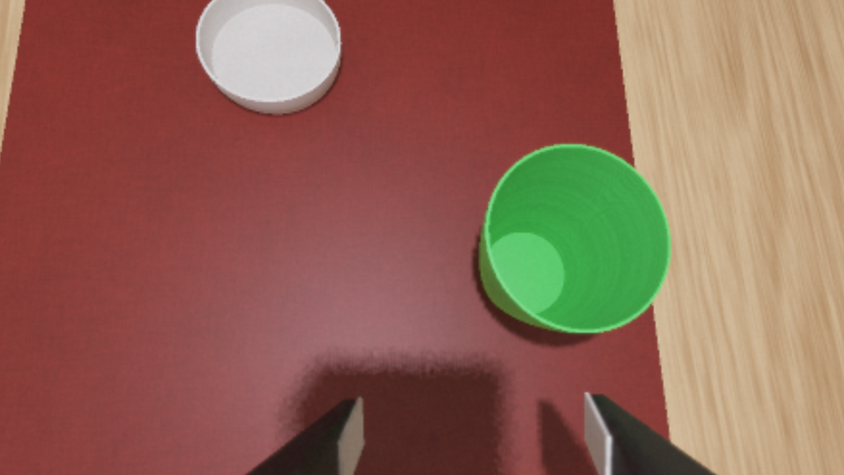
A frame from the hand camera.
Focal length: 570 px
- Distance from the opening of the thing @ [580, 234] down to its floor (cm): 9.2
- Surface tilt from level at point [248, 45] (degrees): 0
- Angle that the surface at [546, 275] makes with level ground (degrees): 0
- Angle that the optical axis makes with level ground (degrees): 76
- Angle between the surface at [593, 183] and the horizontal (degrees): 83
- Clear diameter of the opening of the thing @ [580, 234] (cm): 7.6
